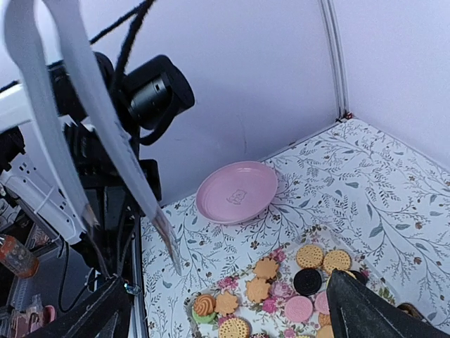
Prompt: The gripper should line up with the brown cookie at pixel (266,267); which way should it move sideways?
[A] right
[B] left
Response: [A]

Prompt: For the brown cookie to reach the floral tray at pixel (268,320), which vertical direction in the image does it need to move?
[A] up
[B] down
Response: [B]

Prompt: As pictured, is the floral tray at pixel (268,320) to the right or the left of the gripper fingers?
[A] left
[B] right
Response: [B]

